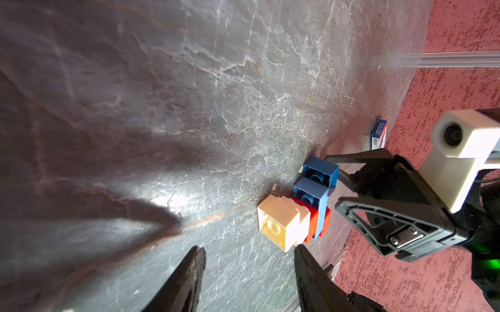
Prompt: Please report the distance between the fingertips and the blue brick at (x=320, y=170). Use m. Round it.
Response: Approx. 0.12 meters

